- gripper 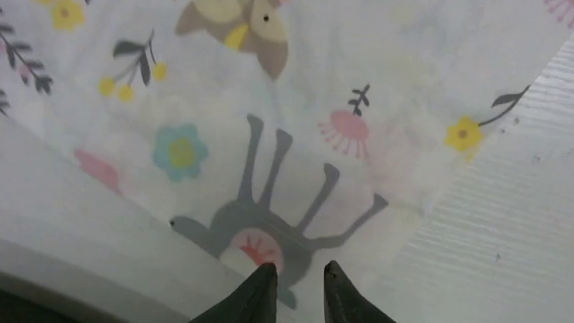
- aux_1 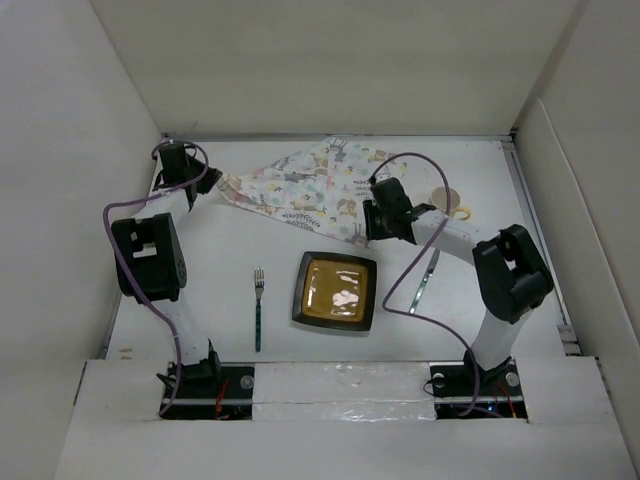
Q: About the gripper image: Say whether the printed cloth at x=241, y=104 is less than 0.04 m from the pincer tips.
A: Nope.
